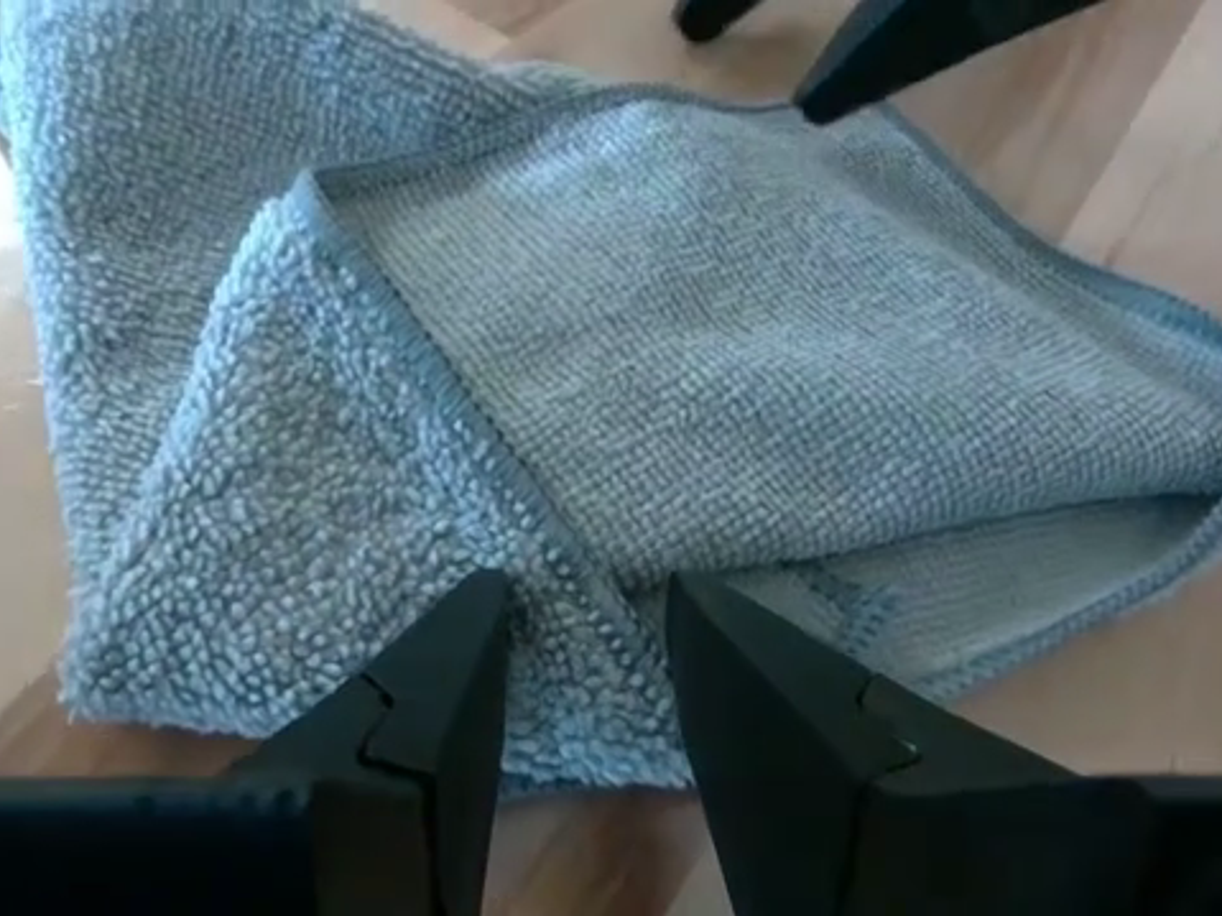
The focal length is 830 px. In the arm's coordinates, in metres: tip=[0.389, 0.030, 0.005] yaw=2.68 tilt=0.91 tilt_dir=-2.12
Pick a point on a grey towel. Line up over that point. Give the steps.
Grey towel: at (580, 552)
Going straight down, the gripper lands at: (600, 610)
Gap right in the image ≈ -0.003 m
Gap up in the image ≈ 0.008 m
Image right, in the arm's axes = (cos(yaw), sin(yaw)) = (cos(2.68), sin(2.68)) = (-0.895, 0.445)
Image up, in the arm's axes = (-sin(yaw), cos(yaw)) = (-0.445, -0.895)
Move = gap right × image right + gap up × image up = -0.003 × (-0.895, 0.445) + 0.008 × (-0.445, -0.895) = (-0.001, -0.008) m
Target = tip + move = (0.389, 0.030) + (-0.001, -0.008) = (0.388, 0.022) m
Distance to move = √((-0.001)² + (-0.008)²) = 0.008 m
Lined up before the move (within 0.02 m)? 0.008 < 0.02, so yes
